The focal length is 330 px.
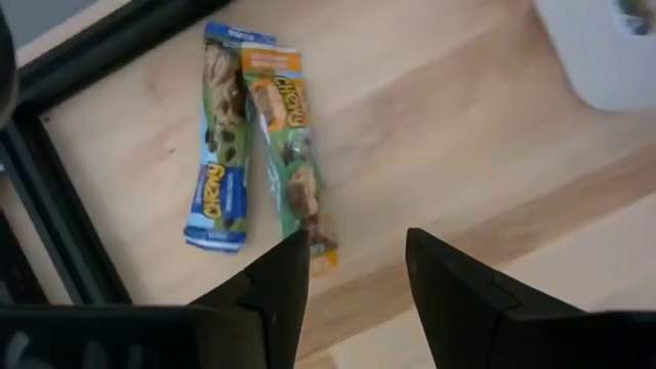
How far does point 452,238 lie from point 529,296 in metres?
0.149

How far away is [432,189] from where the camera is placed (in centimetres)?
20.7

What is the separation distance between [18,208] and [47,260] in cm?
3.9

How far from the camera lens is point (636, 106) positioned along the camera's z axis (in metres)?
0.196

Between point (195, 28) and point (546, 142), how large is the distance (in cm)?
23.4

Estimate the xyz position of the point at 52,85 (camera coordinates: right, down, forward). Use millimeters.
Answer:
(-179, -66, 211)

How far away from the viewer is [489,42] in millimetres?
202

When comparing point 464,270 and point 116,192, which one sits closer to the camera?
point 464,270

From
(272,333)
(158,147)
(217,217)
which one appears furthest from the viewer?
(158,147)

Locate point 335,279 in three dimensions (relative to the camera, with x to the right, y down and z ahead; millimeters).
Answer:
(3, 59, 213)

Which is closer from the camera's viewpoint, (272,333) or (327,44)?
(272,333)

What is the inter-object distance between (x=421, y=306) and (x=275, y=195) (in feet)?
0.398

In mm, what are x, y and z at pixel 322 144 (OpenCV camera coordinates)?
(-5, -28, 211)

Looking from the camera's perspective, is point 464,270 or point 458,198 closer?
point 464,270

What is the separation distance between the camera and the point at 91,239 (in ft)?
0.715

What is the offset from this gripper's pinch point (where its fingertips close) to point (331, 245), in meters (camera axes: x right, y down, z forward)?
(-0.009, 0.016, 0.094)

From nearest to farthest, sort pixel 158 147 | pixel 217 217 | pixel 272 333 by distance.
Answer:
pixel 272 333 < pixel 217 217 < pixel 158 147

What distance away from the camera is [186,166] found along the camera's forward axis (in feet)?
0.718

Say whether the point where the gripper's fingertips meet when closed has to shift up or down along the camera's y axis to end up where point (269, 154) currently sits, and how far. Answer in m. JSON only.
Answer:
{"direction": "up", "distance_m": 0.039}

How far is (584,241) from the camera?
7.90 inches

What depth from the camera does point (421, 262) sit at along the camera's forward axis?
91 mm

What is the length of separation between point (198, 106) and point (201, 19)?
55mm

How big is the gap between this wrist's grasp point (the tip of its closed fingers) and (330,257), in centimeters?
10.1

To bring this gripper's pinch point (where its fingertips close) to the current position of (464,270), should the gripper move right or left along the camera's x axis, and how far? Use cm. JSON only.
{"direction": "right", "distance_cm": 2.0}

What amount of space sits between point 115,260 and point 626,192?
33.0 centimetres

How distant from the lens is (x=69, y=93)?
0.220m

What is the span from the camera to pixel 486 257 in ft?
0.674
